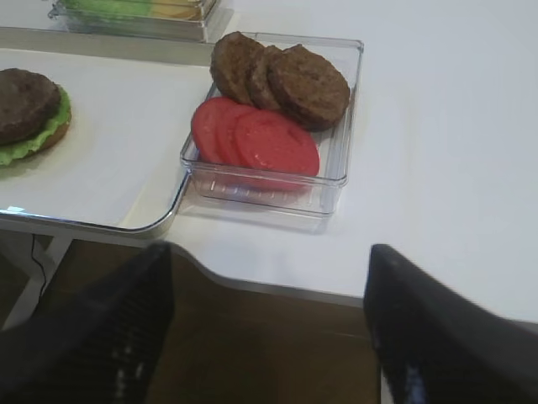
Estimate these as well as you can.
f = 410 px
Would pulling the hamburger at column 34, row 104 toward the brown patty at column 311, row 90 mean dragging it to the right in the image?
yes

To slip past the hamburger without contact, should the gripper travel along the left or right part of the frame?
right

